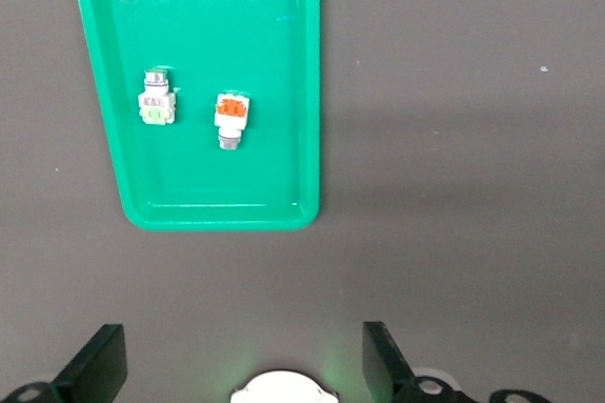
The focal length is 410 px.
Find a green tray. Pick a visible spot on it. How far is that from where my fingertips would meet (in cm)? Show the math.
Where the fingertips would meet: at (246, 350), depth ~ 16.4 cm
Green tray: at (227, 18), depth ~ 47.3 cm
Ahead = object depth - fingertip depth = 47.3 - 16.4 = 30.9 cm
Right of the fingertips ~ -4.1 cm
Down from the fingertips ~ -26.9 cm
Straight-line distance = sqrt(ahead**2 + right**2 + down**2) = sqrt(30.9**2 + (-4.1)**2 + (-26.9)**2) = 41.2 cm
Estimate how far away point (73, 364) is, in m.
0.121
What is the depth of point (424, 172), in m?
0.532
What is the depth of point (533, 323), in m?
0.620
